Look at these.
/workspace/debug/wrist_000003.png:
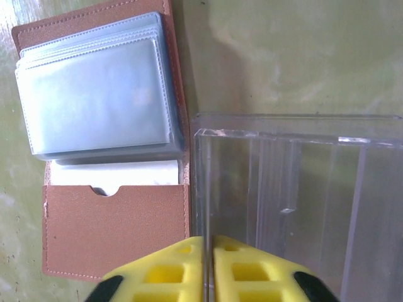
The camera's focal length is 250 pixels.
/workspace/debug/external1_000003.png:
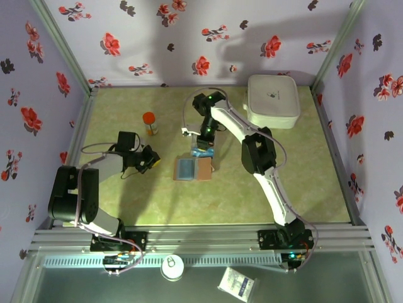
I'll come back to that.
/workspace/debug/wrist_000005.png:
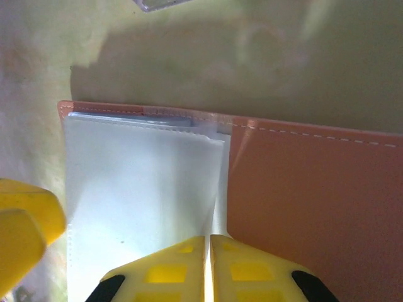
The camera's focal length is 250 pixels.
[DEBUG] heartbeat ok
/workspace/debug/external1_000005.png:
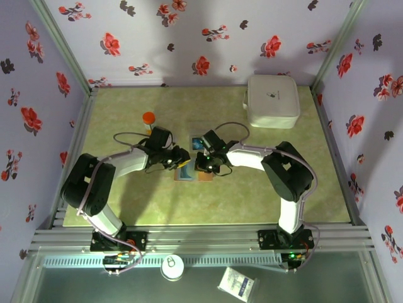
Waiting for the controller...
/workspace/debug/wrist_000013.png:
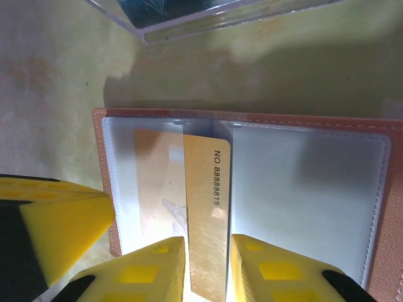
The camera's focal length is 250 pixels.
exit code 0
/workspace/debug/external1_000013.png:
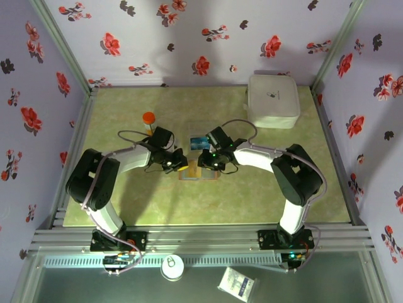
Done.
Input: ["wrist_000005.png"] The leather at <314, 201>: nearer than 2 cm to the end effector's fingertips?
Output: nope
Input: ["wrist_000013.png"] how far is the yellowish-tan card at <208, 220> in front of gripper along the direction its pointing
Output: ~1.9 cm
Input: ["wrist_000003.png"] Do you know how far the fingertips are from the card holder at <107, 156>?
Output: ~8.2 cm
